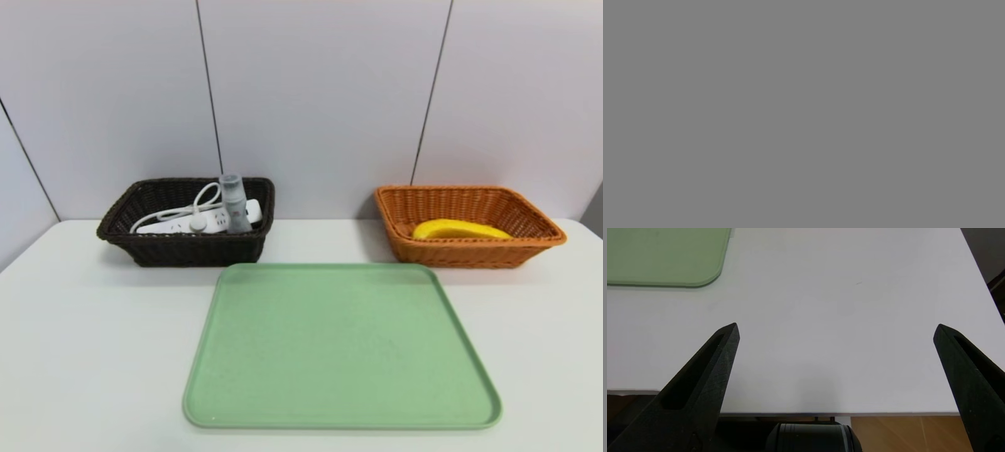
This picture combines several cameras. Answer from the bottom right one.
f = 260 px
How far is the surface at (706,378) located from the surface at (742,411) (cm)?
approximately 20.3 cm
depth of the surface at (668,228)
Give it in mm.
approximately 410 mm
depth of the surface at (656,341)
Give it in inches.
approximately 12.3 in
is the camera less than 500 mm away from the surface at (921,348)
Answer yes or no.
yes
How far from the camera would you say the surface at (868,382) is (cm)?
approximately 29.8 cm
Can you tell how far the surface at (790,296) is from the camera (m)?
approximately 0.357 m
